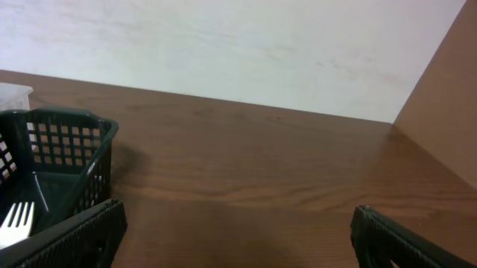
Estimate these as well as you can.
> Report the horizontal and vertical correction that brings the gripper in line with the white fork at [13, 233]. (Unit: cm) Digits only. Count left and up as positive.
21.8, -11.6
> Is the basket at [55, 138] further left than the gripper is? Reply YES or NO.
YES
> how much further forward from the fingertips to the white fork at [13, 233]
(Unit: cm) Digits only.
9.9
